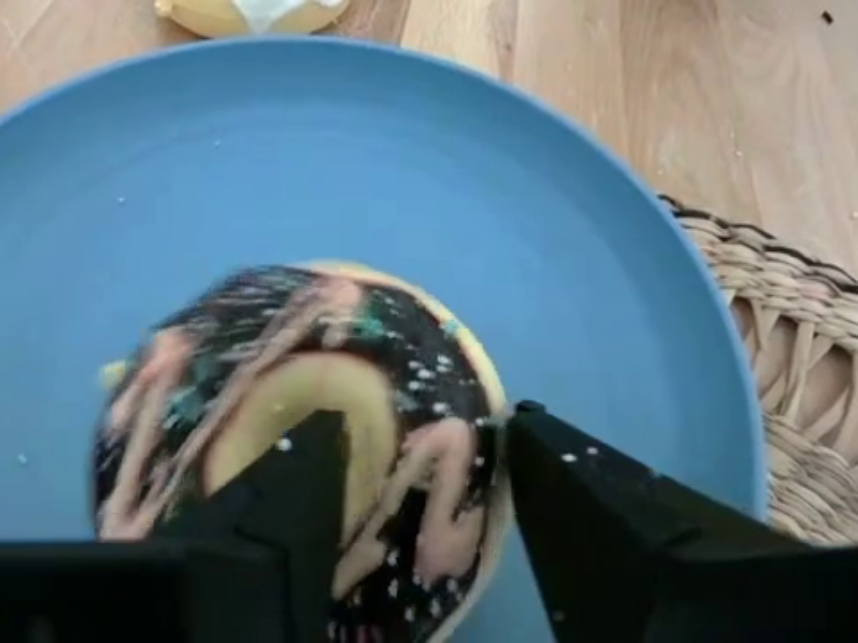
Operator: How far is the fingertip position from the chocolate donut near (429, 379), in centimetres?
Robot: From the end effector fingertips to the chocolate donut near (429, 379) it is 1.3 cm.
